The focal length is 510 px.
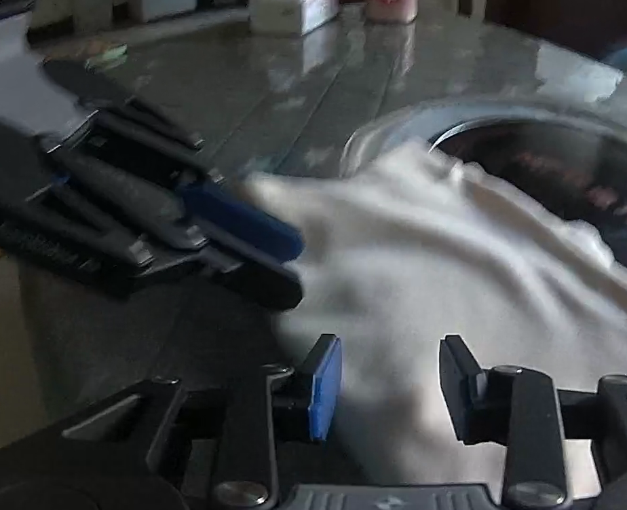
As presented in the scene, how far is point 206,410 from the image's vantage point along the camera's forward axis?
88 millimetres

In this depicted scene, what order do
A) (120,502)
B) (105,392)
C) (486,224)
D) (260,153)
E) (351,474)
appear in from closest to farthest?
1. (120,502)
2. (351,474)
3. (105,392)
4. (486,224)
5. (260,153)

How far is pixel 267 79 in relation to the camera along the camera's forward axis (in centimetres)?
51.1

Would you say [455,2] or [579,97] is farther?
[455,2]

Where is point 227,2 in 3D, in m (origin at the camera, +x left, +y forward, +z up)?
(0.832, 4.098, 2.223)

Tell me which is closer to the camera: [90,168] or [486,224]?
[90,168]

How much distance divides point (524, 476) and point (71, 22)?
473.2cm

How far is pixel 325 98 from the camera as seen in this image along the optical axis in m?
0.461

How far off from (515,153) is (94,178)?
0.322 m

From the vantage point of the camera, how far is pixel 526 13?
2201 mm

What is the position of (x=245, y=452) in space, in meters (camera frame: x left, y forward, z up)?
(0.010, 0.070, -0.029)

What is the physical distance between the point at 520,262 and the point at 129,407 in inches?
6.64

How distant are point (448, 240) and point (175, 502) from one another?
0.179 meters

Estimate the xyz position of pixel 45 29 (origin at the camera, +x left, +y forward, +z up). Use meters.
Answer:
(2.406, 3.642, 1.870)

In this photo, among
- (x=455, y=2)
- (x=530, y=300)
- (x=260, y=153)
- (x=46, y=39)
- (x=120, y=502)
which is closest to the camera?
(x=120, y=502)

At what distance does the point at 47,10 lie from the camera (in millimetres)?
3561

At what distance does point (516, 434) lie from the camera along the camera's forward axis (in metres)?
0.070

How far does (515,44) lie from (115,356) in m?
0.655

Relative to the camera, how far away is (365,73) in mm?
518

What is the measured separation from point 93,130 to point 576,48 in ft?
8.101

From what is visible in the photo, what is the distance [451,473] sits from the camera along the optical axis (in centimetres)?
13.9

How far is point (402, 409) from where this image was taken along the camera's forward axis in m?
0.157
